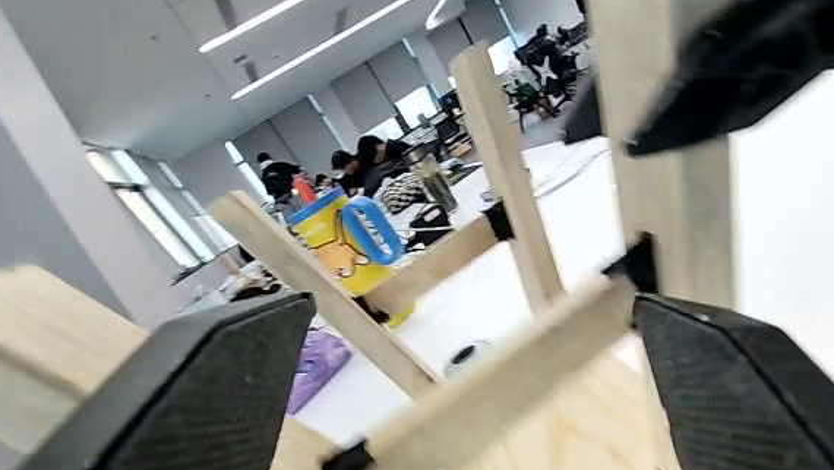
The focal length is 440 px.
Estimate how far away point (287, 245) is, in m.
0.225
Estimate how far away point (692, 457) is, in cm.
7.7
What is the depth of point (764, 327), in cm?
6.5
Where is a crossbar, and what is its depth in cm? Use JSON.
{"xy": [487, 388], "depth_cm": 15.6}
